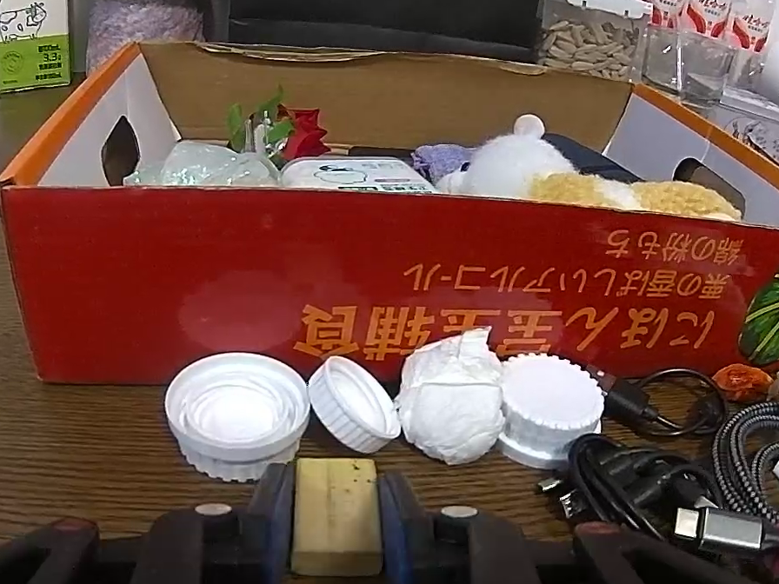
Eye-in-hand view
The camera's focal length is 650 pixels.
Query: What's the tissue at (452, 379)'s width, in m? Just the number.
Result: 0.032
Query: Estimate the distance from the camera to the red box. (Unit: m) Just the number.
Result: 0.182
